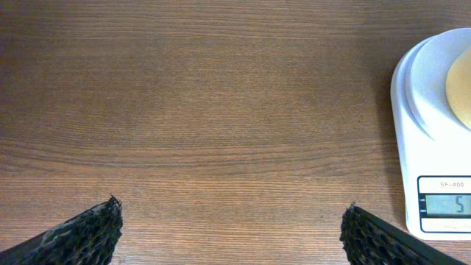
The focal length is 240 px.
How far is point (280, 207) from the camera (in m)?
0.254
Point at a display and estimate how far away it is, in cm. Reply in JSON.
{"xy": [444, 205], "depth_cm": 23.5}
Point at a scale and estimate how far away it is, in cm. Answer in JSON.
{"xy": [432, 133], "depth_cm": 23.9}
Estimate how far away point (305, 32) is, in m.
0.302
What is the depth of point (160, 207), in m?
0.256
